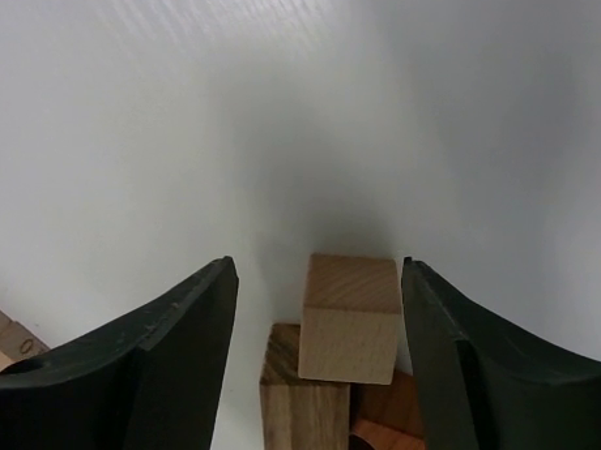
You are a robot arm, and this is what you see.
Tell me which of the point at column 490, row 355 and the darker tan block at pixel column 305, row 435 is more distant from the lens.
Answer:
the darker tan block at pixel column 305, row 435
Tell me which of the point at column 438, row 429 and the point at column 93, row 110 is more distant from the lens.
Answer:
the point at column 93, row 110
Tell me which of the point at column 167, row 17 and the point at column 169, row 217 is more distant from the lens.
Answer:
the point at column 169, row 217
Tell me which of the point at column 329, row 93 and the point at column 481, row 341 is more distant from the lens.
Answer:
the point at column 329, row 93
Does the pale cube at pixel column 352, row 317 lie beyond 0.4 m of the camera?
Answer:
no
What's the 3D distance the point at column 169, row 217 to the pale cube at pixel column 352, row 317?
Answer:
about 0.070 m
